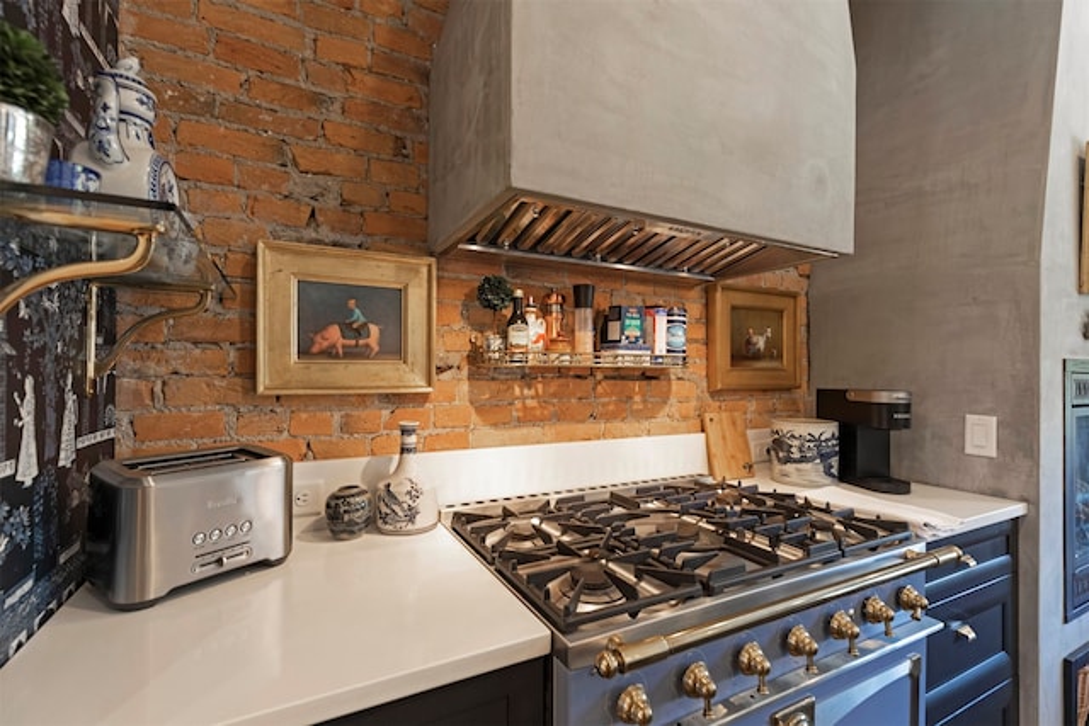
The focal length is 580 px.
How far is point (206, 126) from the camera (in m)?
1.28
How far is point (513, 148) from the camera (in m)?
1.04
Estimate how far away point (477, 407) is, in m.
1.56
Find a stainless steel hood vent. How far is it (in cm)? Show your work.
Location: (625, 243)
Endpoints: (458, 240), (826, 257)
Span in the image = √((826 - 458)² + (257 - 240)²) = 368 px
Physical span ≈ 96.2 cm
Depth = focal length × physical span / span in the image = 580 × 96.2 / 368 = 151.6 cm
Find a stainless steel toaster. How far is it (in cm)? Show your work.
Location: (184, 519)
Endpoints: (87, 550), (290, 487)
Span in the image = √((290 - 87)² + (550 - 487)²) = 213 px
Physical span ≈ 35.9 cm
Depth = focal length × physical span / span in the image = 580 × 35.9 / 213 = 97.8 cm
